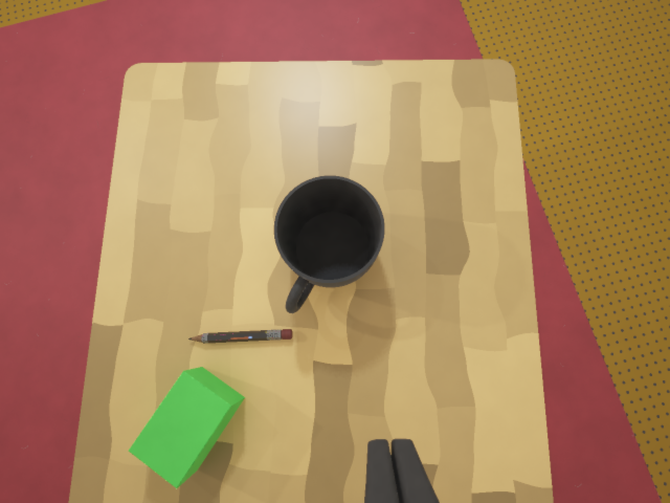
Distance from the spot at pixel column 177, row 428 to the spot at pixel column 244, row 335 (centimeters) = 9.6
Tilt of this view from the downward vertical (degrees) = 12
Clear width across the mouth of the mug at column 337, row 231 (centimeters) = 8.9
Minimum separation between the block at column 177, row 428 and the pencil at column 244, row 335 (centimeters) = 2.2
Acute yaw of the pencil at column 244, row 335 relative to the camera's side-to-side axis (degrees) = 3
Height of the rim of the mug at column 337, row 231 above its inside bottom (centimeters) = 7.6
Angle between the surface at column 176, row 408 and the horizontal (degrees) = 0
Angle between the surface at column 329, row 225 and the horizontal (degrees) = 0
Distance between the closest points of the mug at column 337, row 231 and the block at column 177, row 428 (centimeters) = 9.2
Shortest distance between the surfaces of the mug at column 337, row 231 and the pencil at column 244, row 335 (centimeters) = 2.7
